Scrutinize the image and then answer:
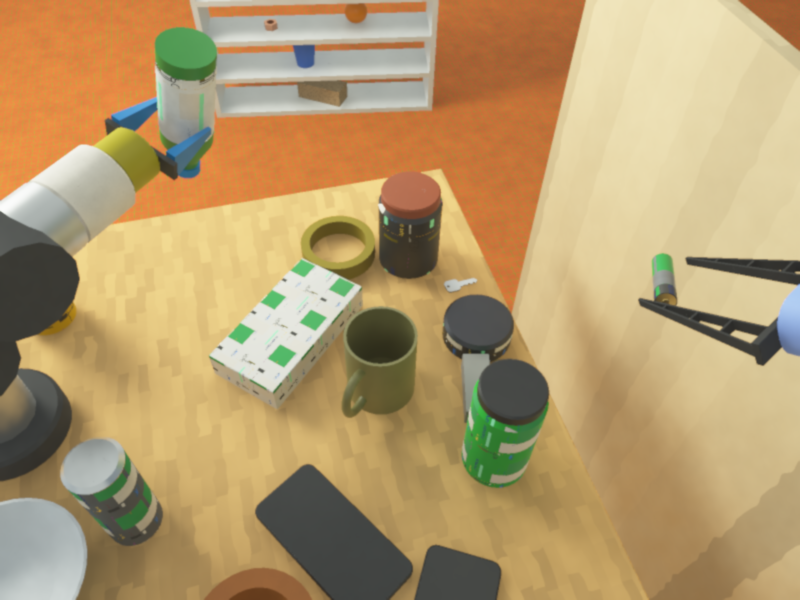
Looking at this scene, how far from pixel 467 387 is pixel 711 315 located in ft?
0.994

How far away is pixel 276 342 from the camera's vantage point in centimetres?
76.4

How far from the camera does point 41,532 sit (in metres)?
0.645

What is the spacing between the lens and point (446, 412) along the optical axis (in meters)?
0.753

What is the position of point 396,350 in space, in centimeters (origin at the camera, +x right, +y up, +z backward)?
(-0.4, -5.9, -77.6)

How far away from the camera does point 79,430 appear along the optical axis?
73.2 cm

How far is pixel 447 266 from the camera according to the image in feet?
2.936

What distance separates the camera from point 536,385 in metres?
0.605

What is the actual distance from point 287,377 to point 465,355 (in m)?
0.206

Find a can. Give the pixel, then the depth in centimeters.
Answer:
[112, 490], 56.4 centimeters

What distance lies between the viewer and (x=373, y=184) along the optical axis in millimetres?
998

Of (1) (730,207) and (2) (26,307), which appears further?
(1) (730,207)

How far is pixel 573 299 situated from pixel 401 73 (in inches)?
54.03

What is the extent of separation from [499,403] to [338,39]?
1785mm

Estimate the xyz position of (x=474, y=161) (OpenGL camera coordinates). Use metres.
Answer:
(0.242, 0.451, -2.156)

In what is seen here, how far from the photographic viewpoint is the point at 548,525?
673 millimetres

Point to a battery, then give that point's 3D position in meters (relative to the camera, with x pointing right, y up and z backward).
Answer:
(664, 279), at (0.224, 0.017, -0.560)

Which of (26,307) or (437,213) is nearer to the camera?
(26,307)

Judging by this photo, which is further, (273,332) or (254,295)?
(254,295)
